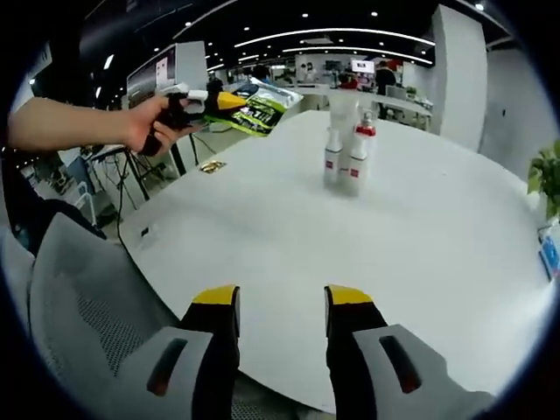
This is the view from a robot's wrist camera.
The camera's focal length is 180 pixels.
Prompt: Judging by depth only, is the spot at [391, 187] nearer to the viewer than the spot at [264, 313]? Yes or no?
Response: no

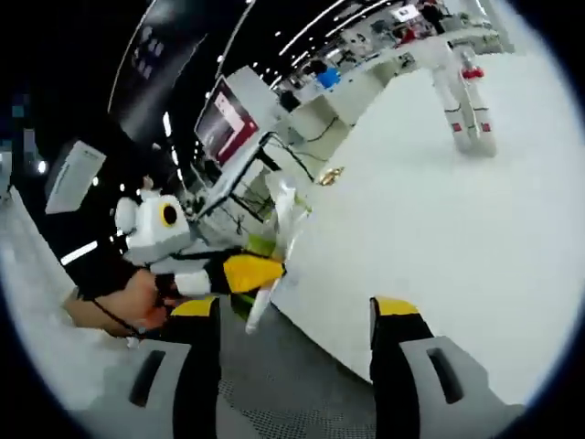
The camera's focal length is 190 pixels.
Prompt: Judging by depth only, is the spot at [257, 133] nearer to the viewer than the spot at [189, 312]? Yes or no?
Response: no

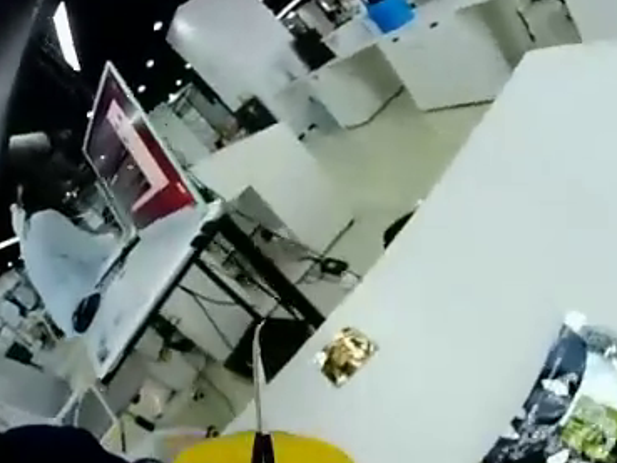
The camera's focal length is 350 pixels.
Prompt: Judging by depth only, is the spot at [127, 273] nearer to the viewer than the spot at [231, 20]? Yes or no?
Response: yes

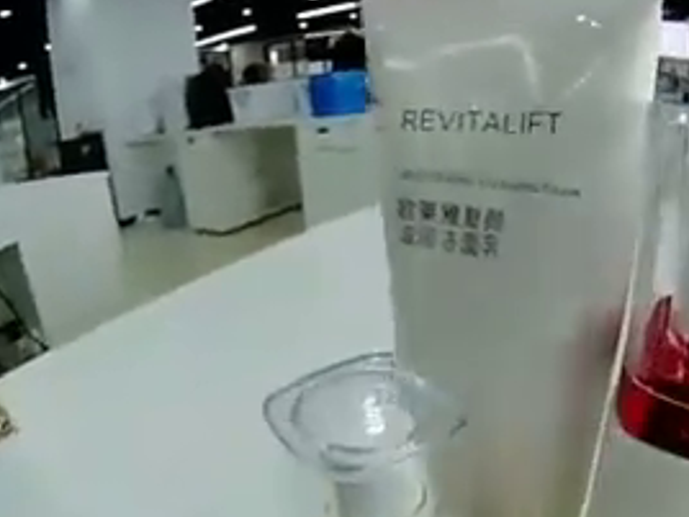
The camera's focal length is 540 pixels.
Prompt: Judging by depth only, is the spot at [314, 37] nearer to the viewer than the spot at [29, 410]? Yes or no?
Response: no

